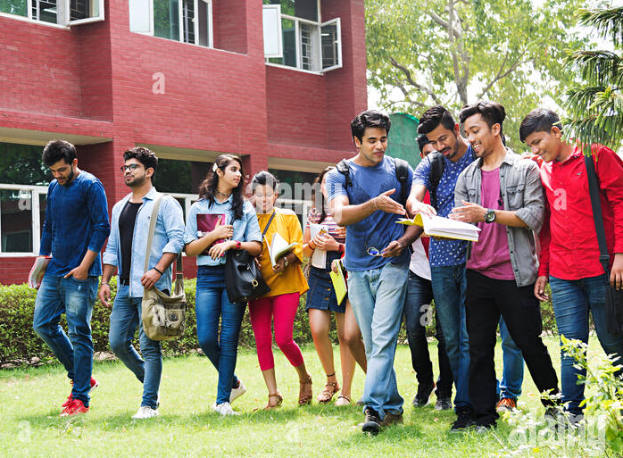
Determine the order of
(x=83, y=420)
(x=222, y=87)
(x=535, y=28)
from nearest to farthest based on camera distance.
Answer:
(x=83, y=420) → (x=222, y=87) → (x=535, y=28)

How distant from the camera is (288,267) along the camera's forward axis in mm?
7877

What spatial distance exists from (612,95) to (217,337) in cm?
1182

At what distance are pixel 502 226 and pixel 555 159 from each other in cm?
56

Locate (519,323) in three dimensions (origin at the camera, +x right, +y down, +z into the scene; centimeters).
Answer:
(128, 58, 609)

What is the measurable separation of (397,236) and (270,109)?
13.7 m

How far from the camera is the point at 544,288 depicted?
6493 millimetres

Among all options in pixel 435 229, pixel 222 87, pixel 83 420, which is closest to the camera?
pixel 435 229

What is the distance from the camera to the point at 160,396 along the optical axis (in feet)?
29.1

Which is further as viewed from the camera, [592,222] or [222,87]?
[222,87]

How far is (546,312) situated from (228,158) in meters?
10.0

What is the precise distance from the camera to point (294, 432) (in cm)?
655

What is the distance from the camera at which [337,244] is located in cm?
725

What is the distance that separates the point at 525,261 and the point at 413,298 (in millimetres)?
1380

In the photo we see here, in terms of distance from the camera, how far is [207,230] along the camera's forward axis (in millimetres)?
7690

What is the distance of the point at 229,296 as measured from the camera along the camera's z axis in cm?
752

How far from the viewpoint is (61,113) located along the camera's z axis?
15.9 meters

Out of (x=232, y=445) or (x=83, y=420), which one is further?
(x=83, y=420)

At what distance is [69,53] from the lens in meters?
16.1

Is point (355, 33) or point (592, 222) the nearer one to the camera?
point (592, 222)

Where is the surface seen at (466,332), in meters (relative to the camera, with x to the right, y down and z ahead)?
(1.07, 0.72, 6.84)

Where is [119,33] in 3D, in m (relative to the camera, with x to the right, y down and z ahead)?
(-3.14, -3.19, 16.10)

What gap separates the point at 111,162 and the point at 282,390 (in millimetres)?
7735
